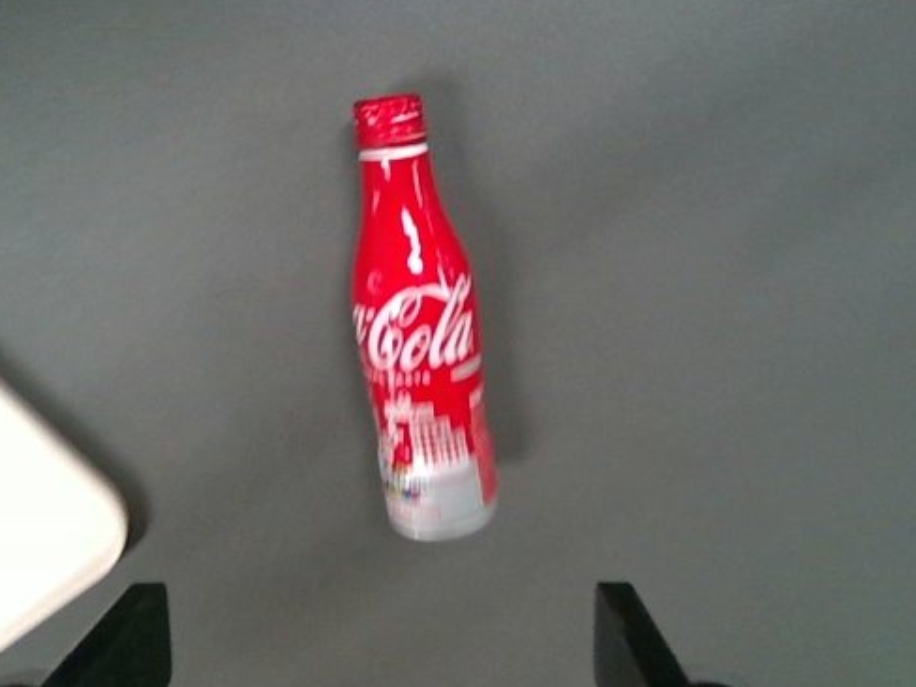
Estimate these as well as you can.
The span of the bottle @ <413, 280> from edge to edge is 5 cm.
The distance from the camera to the bottle @ <413, 280> is 27 cm.
The span of the bottle @ <413, 280> along its longest direction is 18 cm.
